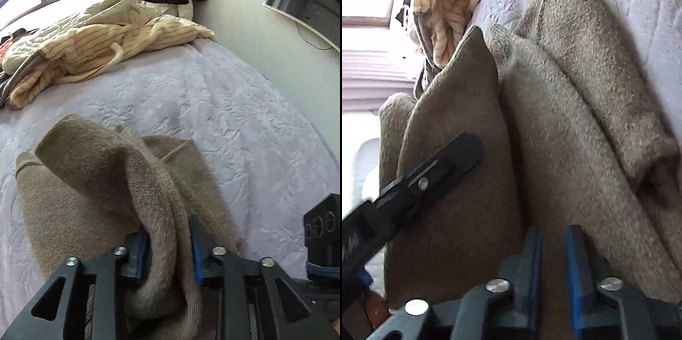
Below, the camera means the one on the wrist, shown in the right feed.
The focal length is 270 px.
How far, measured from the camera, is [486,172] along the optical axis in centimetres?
13.8

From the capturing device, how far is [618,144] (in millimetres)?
98

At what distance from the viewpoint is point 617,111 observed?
3.90 inches

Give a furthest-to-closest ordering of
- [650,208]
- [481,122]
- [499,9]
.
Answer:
1. [499,9]
2. [481,122]
3. [650,208]

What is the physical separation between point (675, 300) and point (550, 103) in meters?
0.106

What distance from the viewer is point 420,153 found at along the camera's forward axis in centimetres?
12.9

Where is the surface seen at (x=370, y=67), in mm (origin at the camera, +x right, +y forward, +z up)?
(-1151, 1778, 793)

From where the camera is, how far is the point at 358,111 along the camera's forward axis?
2216 millimetres

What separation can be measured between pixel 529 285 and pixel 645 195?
0.054 meters

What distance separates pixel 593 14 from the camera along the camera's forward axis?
4.52 inches

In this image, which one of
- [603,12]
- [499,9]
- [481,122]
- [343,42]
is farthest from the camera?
[343,42]

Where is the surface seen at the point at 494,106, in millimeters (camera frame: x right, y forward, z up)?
(-11, 153, 37)

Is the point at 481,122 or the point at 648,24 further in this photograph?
the point at 481,122

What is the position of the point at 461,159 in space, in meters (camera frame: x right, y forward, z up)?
(-0.025, 0.129, 0.005)

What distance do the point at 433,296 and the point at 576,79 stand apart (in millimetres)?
135

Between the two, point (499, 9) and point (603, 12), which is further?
point (499, 9)

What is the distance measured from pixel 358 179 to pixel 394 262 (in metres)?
1.867

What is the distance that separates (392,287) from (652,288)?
0.402ft

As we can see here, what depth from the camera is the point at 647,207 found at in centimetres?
9.0

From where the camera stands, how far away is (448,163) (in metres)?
0.125

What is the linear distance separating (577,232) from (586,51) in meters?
0.087

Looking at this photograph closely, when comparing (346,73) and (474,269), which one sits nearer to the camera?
(474,269)

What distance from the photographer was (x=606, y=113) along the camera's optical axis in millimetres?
105
